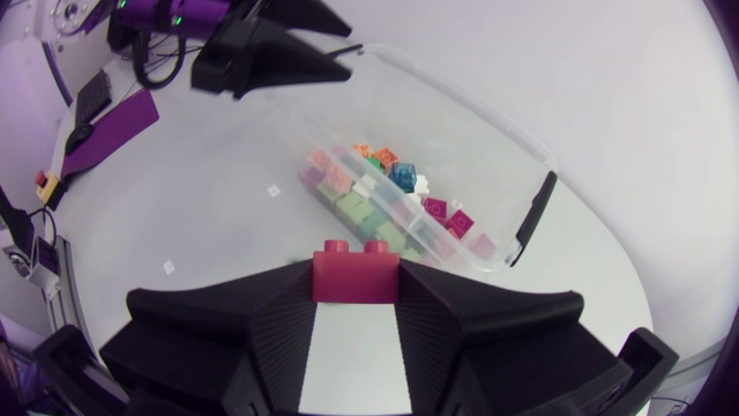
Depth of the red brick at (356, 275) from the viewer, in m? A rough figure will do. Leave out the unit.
0.10
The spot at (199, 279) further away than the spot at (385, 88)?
no
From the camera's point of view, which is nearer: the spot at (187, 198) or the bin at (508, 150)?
bin at (508, 150)
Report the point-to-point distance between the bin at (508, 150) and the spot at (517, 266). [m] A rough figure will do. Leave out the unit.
0.19
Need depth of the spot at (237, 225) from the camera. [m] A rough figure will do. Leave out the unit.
0.34
